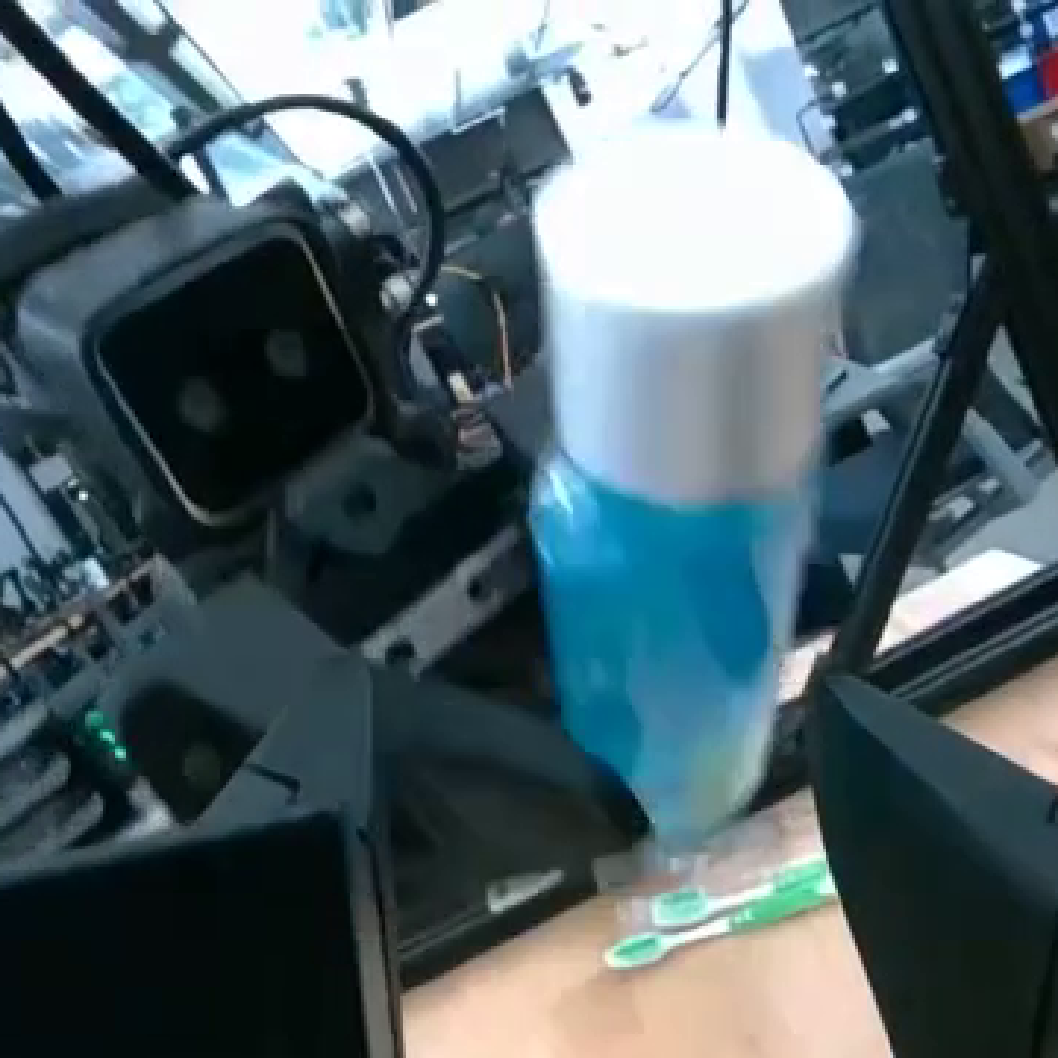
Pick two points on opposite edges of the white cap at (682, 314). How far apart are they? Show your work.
Physical size: about 2.3 cm
Endpoints: (545, 314), (839, 314)
Size in the image = 839 - 545 = 294 px
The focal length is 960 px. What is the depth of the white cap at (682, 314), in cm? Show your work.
Depth = focal length * physical size / size in the image = 960 * 2.3 / 294 = 7.5 cm
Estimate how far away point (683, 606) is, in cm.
9.1
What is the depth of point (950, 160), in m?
0.53
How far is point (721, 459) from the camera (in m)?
0.08
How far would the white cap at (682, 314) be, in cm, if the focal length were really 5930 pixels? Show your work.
Depth = focal length * physical size / size in the image = 5930 * 2.3 / 294 = 46.4 cm
